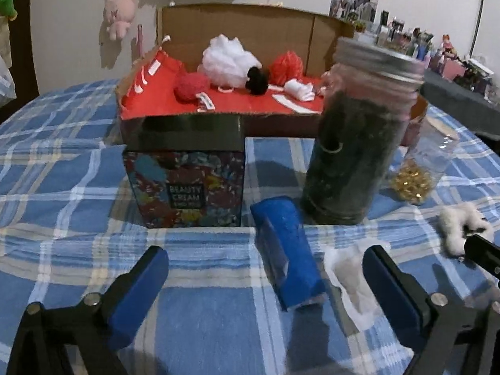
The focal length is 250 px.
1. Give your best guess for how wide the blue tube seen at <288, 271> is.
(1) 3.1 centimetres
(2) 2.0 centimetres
1
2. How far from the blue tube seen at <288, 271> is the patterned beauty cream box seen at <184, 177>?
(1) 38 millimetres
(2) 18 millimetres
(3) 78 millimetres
3
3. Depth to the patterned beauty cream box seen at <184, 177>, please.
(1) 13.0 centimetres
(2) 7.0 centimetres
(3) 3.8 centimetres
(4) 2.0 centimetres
1
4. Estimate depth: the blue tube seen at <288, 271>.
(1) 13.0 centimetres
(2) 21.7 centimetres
1
